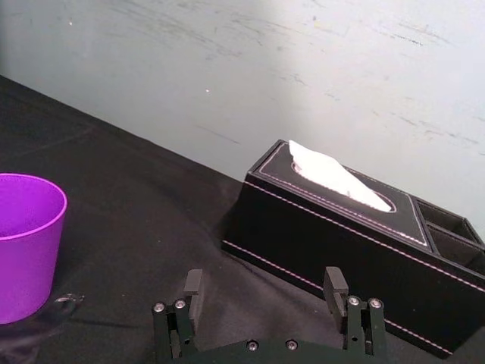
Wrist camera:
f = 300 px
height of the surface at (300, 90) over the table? Its height is 11.7 cm.
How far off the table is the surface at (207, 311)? Its height is 0.0 cm.
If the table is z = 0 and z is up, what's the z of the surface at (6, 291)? It's 3.5 cm up.
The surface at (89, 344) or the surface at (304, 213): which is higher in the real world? It's the surface at (304, 213).
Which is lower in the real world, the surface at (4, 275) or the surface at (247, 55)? It's the surface at (4, 275).
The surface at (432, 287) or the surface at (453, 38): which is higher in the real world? The surface at (453, 38) is higher.
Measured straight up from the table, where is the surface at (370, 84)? Its height is 17.3 cm.
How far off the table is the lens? It's 21.1 cm up.
